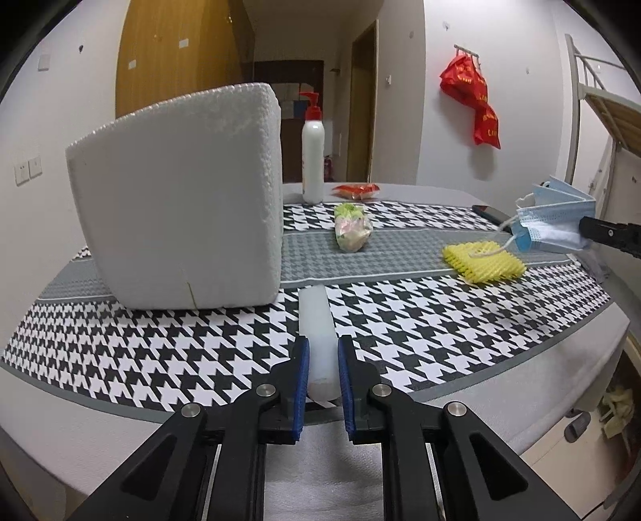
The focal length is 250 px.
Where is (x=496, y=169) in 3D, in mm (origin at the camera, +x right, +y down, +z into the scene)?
(1235, -775, 1305)

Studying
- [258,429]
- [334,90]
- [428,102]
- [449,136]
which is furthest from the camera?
[334,90]

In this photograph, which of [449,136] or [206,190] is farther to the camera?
[449,136]

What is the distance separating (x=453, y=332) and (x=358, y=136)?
2.843 metres

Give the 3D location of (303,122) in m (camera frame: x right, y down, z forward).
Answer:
(-0.283, -2.395, 3.220)

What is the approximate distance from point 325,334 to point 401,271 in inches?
5.48

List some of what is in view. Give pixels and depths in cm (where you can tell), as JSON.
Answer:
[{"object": "masks", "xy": [553, 219]}, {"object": "big white foam block", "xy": [180, 200], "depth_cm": 13.6}, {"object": "yellow foam net", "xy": [485, 263]}, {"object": "red packet", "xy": [357, 190], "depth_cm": 43.2}, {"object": "long white foam strip", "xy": [317, 317], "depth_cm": 15.9}, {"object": "green-wrapped packet", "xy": [353, 229], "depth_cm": 26.5}]

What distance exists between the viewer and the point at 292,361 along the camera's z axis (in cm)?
9.8

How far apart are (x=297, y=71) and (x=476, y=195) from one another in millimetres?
3190

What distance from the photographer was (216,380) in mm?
137

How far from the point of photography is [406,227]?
1.127ft

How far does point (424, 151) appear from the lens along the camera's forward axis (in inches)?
48.09

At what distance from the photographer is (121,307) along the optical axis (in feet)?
0.599

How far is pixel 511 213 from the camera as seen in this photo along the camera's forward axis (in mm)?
1521

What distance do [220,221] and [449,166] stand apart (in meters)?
1.569

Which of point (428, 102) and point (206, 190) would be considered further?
point (428, 102)

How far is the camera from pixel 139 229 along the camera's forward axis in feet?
0.460

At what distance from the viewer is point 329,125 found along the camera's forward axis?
3292mm
